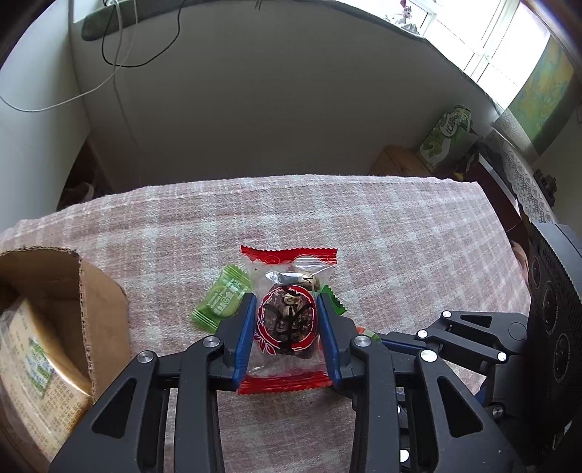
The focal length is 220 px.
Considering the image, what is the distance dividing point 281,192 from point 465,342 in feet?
0.615

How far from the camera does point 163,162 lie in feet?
1.733

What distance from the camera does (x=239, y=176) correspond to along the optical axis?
0.676 meters

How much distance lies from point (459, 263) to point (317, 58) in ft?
1.664

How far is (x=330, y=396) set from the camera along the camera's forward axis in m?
0.127

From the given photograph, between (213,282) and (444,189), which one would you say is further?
(444,189)

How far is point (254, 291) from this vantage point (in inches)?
4.78

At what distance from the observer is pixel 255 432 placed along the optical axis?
106 mm

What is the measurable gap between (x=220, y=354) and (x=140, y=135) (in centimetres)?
58.1

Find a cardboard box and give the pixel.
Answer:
(95, 312)

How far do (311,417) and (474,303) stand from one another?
0.226 metres

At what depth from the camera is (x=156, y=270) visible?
0.466 feet

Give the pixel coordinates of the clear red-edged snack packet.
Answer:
[287,320]

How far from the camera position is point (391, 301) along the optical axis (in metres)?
0.171

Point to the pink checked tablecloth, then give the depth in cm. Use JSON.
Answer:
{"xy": [400, 237], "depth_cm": 20.5}

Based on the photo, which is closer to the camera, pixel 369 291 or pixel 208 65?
pixel 369 291

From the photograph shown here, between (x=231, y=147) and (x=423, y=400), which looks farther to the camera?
(x=231, y=147)

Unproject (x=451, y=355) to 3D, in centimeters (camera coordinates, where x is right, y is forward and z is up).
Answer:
(10.4, 9.9, -7.1)

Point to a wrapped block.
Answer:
(32, 370)

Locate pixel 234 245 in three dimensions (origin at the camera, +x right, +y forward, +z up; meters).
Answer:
(-0.039, 0.165, -0.002)

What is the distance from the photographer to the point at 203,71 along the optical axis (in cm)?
35.4
